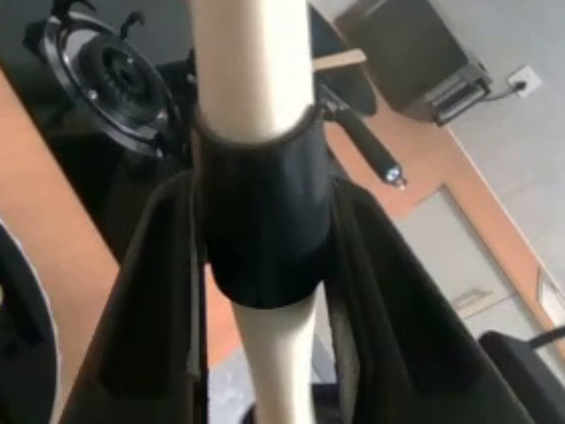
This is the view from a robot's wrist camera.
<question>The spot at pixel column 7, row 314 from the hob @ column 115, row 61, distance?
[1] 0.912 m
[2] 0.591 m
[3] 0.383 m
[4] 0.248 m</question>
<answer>[2] 0.591 m</answer>
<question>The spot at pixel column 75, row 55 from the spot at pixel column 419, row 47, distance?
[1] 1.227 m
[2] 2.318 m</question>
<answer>[1] 1.227 m</answer>
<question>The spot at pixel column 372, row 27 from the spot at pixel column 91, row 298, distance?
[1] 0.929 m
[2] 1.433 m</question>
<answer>[2] 1.433 m</answer>
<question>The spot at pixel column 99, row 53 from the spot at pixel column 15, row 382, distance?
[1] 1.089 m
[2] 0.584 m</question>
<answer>[2] 0.584 m</answer>
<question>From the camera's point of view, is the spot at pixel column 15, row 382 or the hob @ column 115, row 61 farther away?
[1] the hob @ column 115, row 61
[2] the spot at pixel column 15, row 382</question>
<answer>[1] the hob @ column 115, row 61</answer>
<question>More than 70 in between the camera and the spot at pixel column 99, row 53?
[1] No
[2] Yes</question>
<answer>[1] No</answer>
